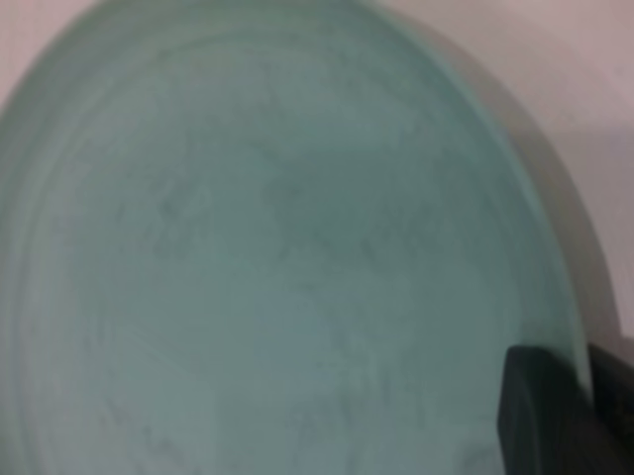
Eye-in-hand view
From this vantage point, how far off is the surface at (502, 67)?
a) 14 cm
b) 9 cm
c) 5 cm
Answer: a) 14 cm
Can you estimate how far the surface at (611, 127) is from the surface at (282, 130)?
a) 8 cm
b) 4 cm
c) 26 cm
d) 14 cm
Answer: a) 8 cm
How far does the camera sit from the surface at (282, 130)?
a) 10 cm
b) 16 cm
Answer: b) 16 cm
